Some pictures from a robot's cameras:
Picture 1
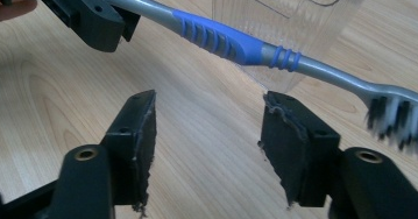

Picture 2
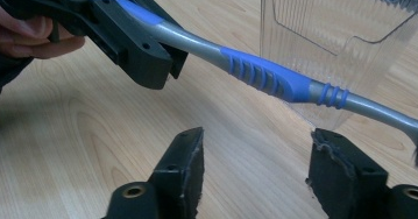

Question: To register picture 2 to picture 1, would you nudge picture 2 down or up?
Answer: Up

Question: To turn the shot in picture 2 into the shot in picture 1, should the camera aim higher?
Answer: No

